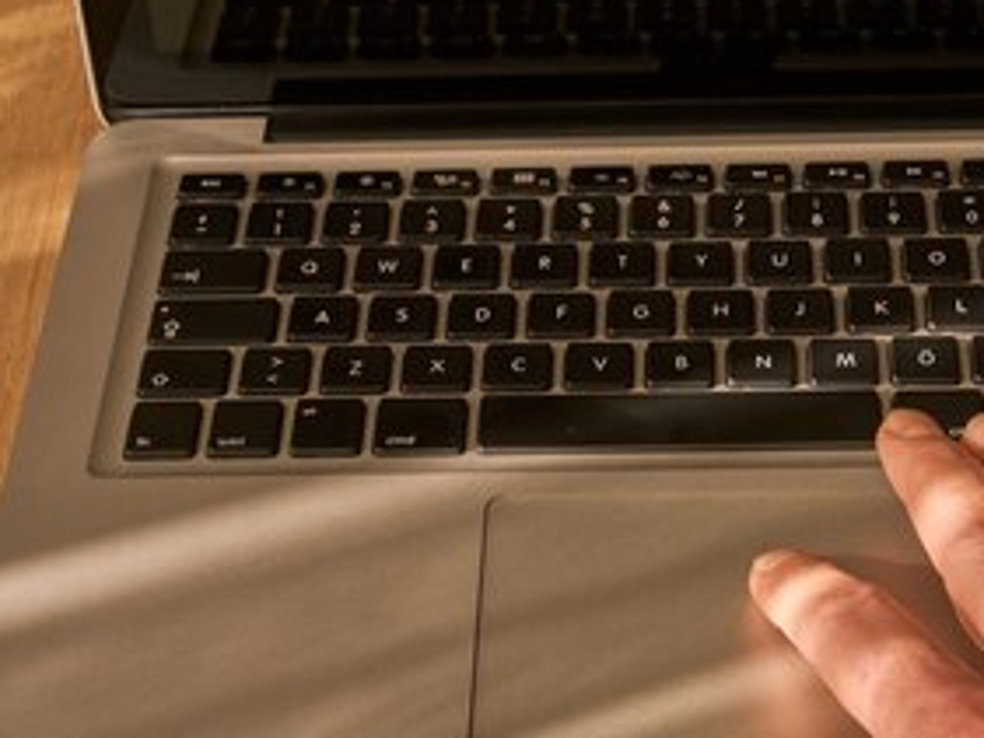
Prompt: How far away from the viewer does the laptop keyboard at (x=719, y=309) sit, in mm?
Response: approx. 853mm

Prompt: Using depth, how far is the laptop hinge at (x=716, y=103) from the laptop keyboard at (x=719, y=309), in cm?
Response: approx. 6.7cm

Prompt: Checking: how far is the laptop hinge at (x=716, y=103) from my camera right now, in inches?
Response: approx. 35.2in

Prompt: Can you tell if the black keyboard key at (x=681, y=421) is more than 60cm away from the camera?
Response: yep

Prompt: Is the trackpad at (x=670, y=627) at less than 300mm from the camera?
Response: nope

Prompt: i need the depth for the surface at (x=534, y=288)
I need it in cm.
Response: approx. 85.8cm

